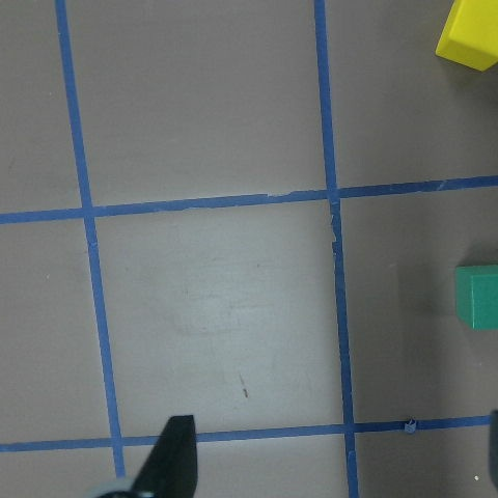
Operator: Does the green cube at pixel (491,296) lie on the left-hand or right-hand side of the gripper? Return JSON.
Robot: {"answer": "right"}
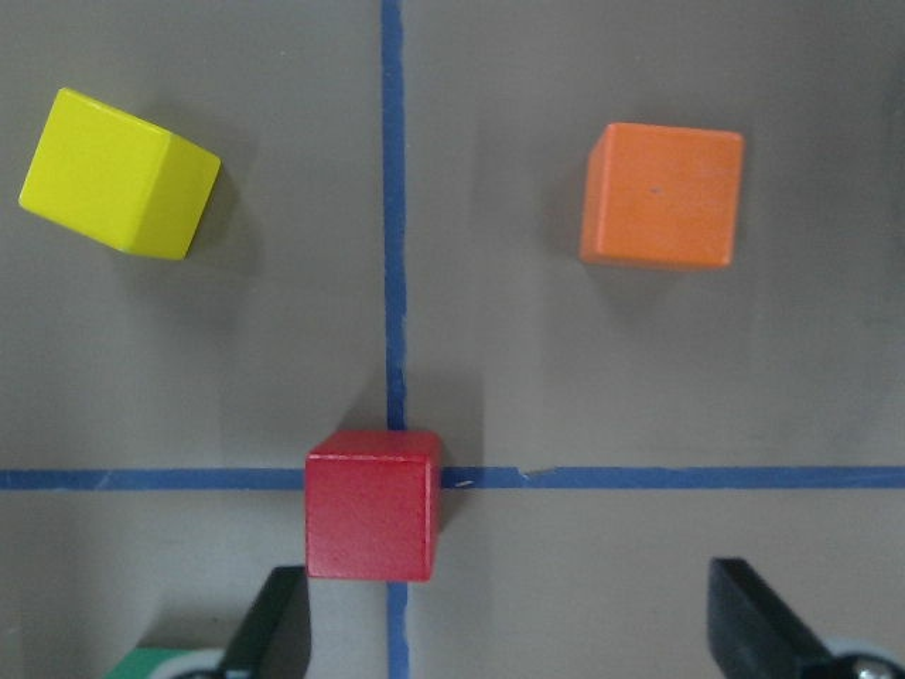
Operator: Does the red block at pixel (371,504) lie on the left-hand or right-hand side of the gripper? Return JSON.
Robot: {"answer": "left"}
